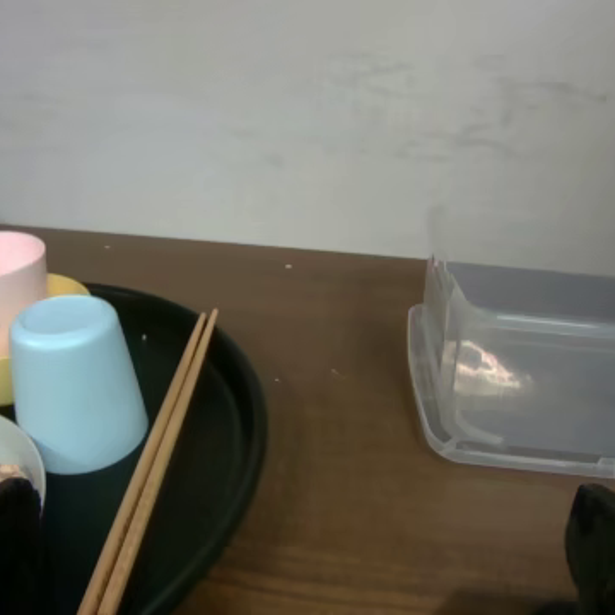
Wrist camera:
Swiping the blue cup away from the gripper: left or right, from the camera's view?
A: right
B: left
B

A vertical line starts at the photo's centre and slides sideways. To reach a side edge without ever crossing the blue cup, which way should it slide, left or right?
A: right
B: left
A

